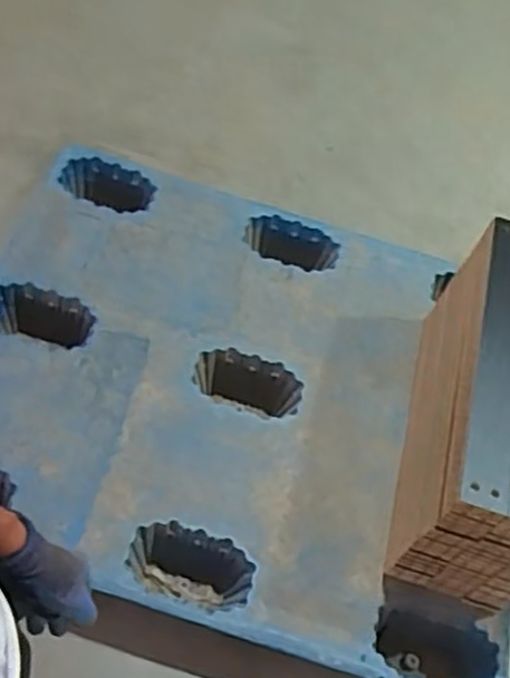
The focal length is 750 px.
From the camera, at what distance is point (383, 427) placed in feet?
5.126

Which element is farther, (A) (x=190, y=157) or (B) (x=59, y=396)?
(A) (x=190, y=157)

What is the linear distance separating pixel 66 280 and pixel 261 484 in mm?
629

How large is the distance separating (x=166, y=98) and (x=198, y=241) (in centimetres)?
63.3

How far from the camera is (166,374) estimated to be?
1.534 meters

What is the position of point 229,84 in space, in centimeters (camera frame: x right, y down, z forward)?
(-7.9, -76.7, 227.1)

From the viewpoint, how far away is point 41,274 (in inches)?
64.67

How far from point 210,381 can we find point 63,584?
913 millimetres

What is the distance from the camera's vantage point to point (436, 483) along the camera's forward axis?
1.236 m

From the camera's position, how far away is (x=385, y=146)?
7.627 feet

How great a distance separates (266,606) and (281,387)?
488mm

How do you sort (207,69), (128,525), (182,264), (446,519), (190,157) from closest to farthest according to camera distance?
(446,519) → (128,525) → (182,264) → (190,157) → (207,69)

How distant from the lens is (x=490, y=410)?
4.098 ft

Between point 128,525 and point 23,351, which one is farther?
point 23,351

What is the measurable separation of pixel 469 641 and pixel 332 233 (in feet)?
3.094

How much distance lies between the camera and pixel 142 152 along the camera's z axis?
6.842 feet

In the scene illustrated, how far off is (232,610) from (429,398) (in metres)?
0.528

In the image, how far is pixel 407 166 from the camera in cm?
219.3

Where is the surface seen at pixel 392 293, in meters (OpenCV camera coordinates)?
(0.314, -0.103, 1.732)

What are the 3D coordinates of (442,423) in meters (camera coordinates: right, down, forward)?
(0.326, 0.147, 1.308)

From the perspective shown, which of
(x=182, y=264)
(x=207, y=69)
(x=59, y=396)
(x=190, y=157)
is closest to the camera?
(x=59, y=396)

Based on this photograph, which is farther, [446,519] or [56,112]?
[56,112]

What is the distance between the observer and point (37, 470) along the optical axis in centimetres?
141.8
